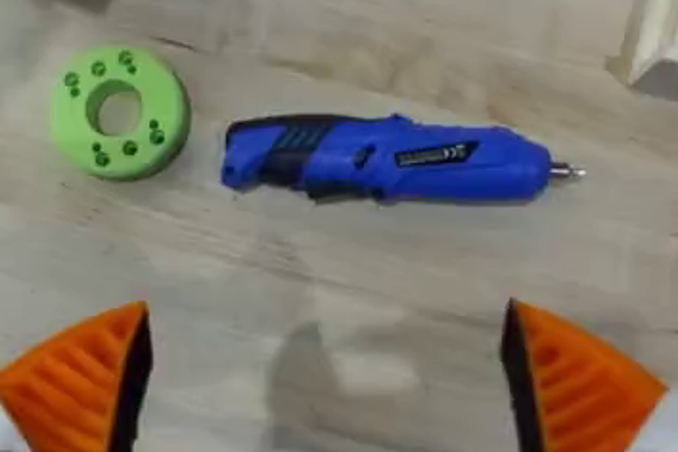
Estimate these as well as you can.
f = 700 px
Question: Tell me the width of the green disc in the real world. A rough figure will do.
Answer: ~9 cm

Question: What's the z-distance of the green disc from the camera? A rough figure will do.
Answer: ~46 cm

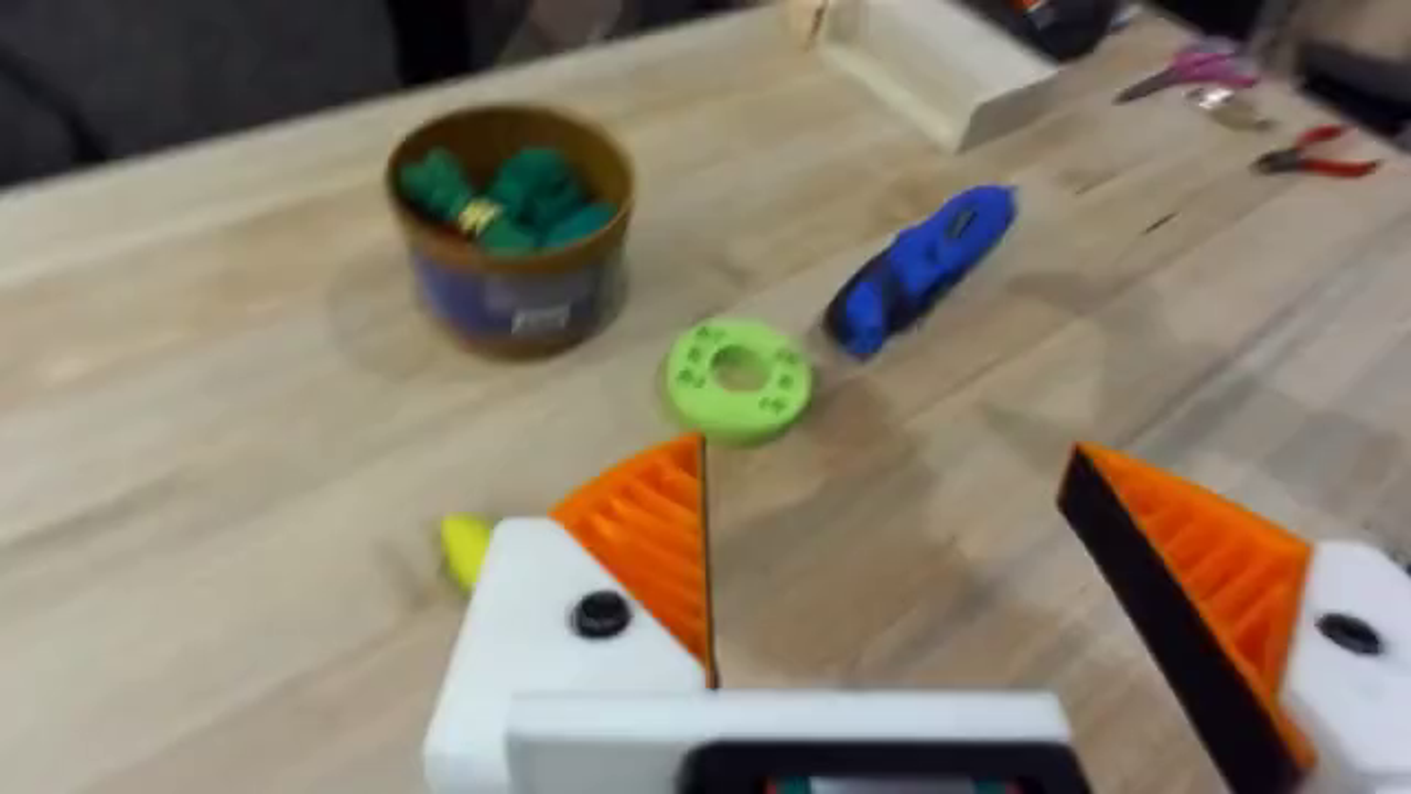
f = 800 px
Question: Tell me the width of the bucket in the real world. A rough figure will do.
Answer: ~13 cm

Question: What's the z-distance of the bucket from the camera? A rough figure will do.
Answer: ~44 cm

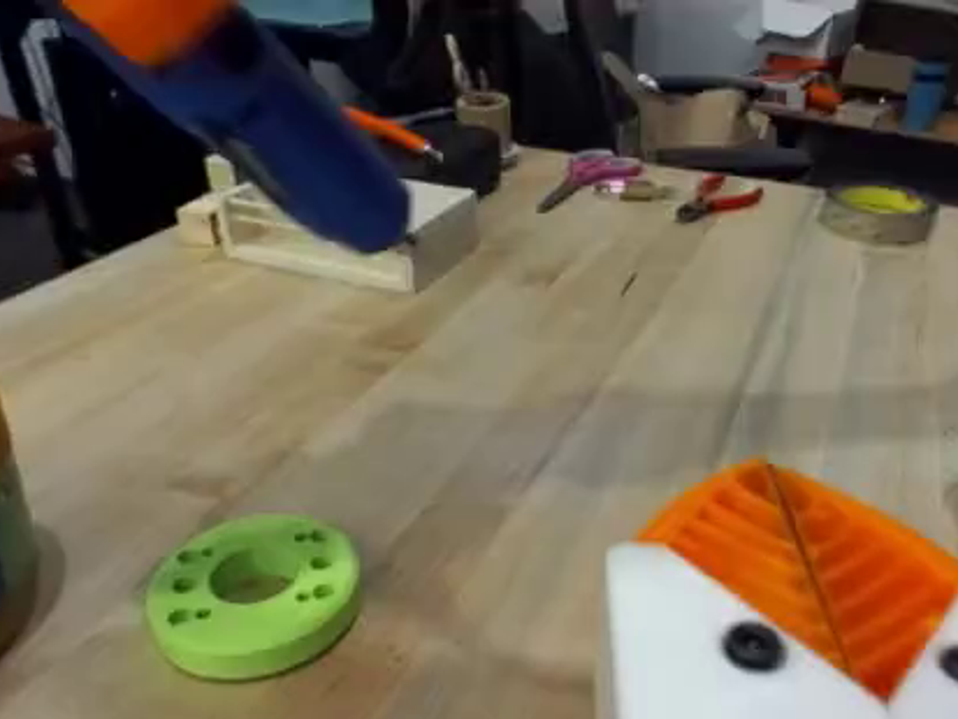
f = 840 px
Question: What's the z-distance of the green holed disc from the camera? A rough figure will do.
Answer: ~38 cm

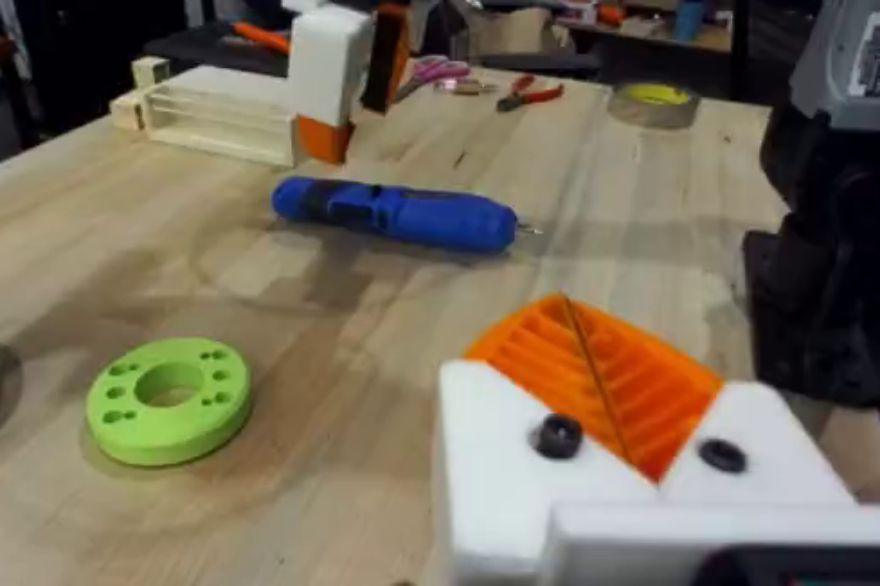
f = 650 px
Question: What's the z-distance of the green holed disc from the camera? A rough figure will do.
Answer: ~39 cm

